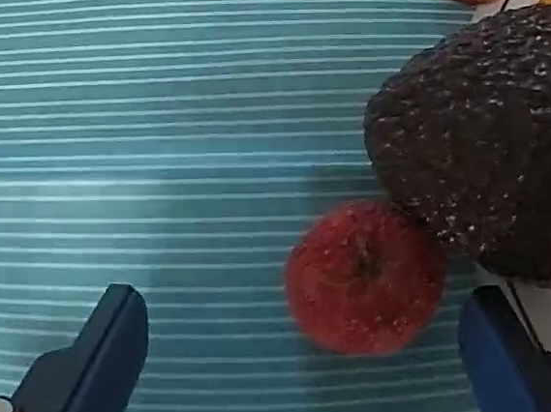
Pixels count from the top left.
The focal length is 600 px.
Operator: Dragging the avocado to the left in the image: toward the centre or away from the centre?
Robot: Toward the centre
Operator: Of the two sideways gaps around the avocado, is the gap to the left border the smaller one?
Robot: No
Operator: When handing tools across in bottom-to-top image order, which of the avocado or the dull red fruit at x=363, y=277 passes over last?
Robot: The avocado
